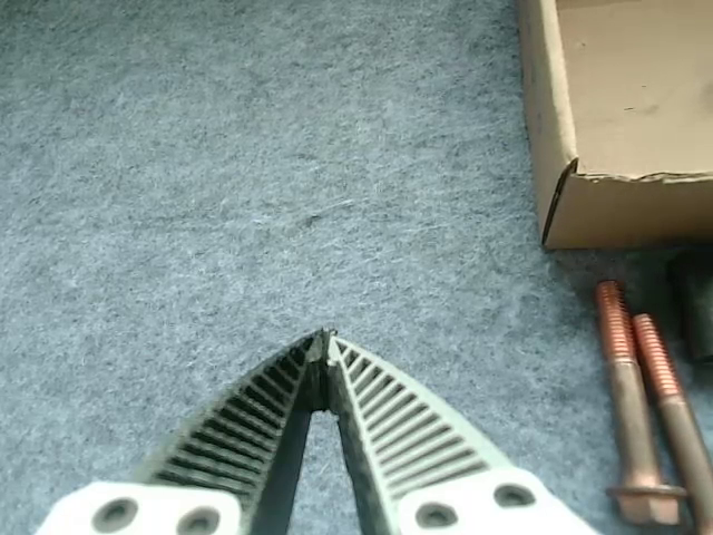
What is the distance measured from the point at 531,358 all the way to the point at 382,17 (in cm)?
19.1

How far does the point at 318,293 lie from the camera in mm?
200

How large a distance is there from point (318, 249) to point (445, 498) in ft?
0.470

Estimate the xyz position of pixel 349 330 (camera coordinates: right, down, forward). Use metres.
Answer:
(-0.003, 0.024, 0.190)

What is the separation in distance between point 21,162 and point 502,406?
0.904ft

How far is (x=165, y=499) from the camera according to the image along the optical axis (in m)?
0.074

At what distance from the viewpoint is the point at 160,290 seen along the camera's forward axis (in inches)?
8.56

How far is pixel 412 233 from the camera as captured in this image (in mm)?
203

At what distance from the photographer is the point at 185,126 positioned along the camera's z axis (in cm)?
25.9

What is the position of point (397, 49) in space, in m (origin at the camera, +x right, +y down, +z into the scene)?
(0.020, -0.108, 0.250)

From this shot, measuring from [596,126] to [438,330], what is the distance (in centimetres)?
10.6

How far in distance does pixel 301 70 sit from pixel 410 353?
16.0 cm

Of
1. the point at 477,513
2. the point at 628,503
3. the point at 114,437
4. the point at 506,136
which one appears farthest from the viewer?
the point at 506,136

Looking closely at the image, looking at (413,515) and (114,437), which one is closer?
(413,515)

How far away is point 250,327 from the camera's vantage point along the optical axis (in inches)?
7.88

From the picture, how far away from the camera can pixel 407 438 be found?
9.2 centimetres

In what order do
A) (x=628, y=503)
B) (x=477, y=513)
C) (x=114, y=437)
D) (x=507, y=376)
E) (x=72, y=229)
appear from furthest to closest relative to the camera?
(x=72, y=229)
(x=114, y=437)
(x=507, y=376)
(x=628, y=503)
(x=477, y=513)

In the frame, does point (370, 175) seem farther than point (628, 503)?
Yes

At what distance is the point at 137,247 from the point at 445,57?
17.0cm

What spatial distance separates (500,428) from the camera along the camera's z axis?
0.539 feet

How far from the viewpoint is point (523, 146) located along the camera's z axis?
0.688 feet

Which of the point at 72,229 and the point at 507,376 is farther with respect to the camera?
the point at 72,229

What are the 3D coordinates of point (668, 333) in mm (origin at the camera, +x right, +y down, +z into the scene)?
(103, 22, 166)
